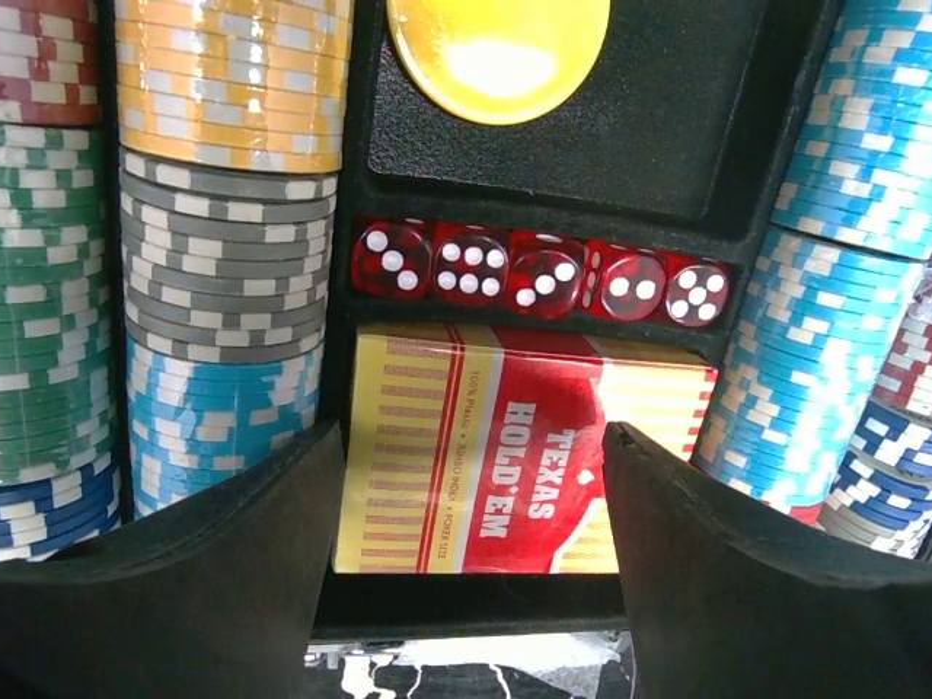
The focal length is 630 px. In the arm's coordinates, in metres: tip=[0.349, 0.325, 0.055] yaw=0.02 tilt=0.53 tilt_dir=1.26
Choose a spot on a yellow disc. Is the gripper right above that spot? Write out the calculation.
Yellow disc: at (497, 54)
Spot straight below the gripper: (444, 427)
Gap right in the image ~ 0.016 m
Gap up in the image ~ 0.083 m
Image right, in the arm's axes = (cos(yaw), sin(yaw)) = (cos(0.02), sin(0.02)) = (1.000, 0.020)
Image up, in the arm's axes = (-sin(yaw), cos(yaw)) = (-0.020, 1.000)
Move = gap right * image right + gap up * image up = 0.016 * (1.000, 0.020) + 0.083 * (-0.020, 1.000) = (0.014, 0.083) m
Target = tip + move = (0.349, 0.325) + (0.014, 0.083) = (0.363, 0.408) m
Length of the move = sqrt(0.014**2 + 0.083**2) = 0.084 m
Lined up (within 0.02 m)? 0.084 >= 0.02, so no
